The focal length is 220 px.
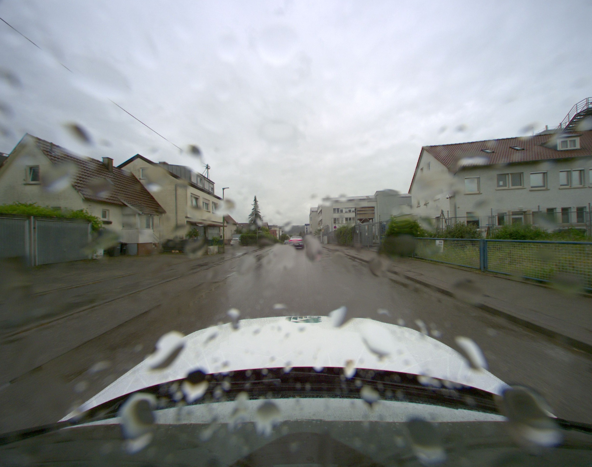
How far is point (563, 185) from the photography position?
21.9 m

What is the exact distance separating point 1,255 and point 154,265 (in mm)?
5430

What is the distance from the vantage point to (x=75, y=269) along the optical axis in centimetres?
979

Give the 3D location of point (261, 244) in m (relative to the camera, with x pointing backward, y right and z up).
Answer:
(-47.59, -8.35, -2.52)

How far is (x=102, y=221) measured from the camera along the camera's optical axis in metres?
14.2

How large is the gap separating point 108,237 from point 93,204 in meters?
2.42

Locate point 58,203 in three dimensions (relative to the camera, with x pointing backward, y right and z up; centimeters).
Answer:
(-1338, -1458, 170)

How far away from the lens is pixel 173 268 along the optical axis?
36.5ft

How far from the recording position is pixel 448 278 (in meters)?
6.69

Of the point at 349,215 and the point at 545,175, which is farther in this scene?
the point at 349,215

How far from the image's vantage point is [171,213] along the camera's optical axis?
21.2 metres

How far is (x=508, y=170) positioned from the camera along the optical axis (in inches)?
751

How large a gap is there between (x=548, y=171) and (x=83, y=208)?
34500 mm

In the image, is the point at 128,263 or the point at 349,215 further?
the point at 349,215

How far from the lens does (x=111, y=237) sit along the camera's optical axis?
15.4m

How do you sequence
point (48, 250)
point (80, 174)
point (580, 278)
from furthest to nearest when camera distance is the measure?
1. point (80, 174)
2. point (48, 250)
3. point (580, 278)

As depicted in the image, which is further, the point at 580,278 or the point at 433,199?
the point at 433,199

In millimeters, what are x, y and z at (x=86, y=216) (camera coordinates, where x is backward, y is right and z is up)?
(-13472, -12989, 964)

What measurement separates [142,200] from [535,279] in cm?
2400

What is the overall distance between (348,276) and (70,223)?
14997mm

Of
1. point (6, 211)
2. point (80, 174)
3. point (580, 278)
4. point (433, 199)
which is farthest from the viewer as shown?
point (433, 199)

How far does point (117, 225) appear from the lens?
16.0 metres

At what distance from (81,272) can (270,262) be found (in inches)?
328
